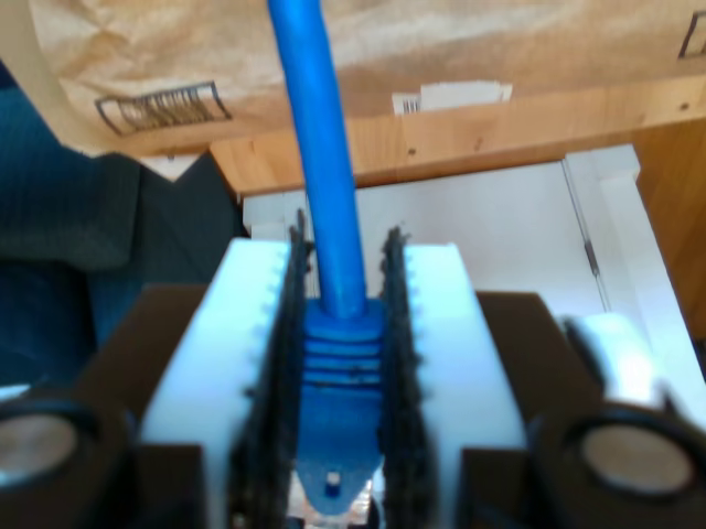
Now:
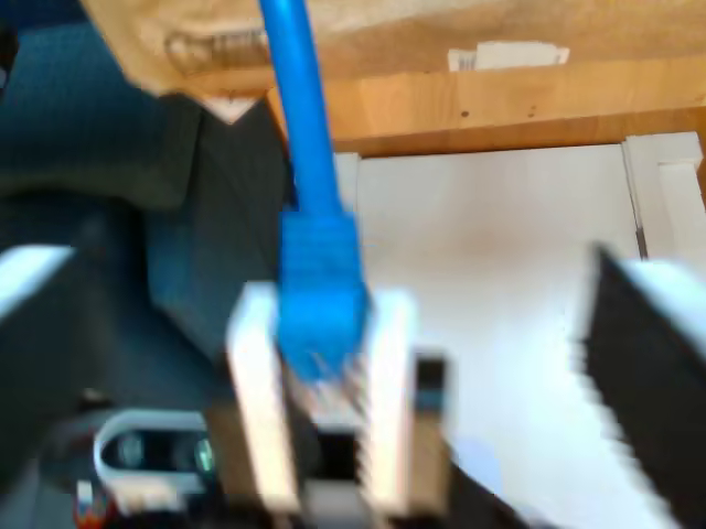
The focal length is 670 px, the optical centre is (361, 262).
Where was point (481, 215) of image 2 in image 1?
[433, 242]
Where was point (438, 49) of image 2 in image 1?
[382, 93]
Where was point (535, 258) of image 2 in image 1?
[490, 280]
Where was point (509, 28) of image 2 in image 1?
[451, 69]
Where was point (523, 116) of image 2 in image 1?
[469, 149]
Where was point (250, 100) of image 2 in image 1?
[192, 156]
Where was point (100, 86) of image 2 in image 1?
[34, 145]
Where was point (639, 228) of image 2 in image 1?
[587, 242]
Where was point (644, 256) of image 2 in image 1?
[595, 267]
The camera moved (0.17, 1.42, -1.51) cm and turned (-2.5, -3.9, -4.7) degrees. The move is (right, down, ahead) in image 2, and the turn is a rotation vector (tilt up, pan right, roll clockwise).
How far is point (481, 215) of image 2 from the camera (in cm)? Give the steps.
Match in image 1: (433, 242)
Lens distortion: small
Corrected for the turn = (433, 242) rotated by (2.5, 3.9, 4.7) degrees = (482, 220)
Disparity in y = 220 − 215 = 5 px, too small to triangulate
Estimated depth ≈ 192.2 cm
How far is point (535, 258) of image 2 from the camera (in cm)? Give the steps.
Match in image 1: (490, 280)
Lens distortion: small
Corrected for the turn = (490, 280) rotated by (2.5, 3.9, 4.7) degrees = (537, 263)
Disparity in y = 263 − 258 = 5 px, too small to triangulate
Estimated depth ≈ 181.9 cm
